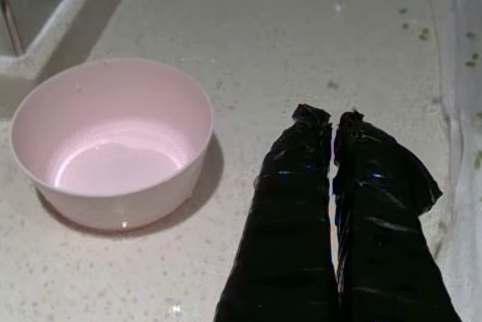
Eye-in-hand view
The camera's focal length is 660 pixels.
Q1. After a horizontal flip (left swapped with right), which half of the image would the pink bowl near (x=111, y=128) be in, right or left?
[1] right [2] left
A1. 1

Q2. Suppose you trimmed away the left half of the picture. Would most of the pink bowl near (x=111, y=128) remain?
[1] no [2] yes
A2. 1

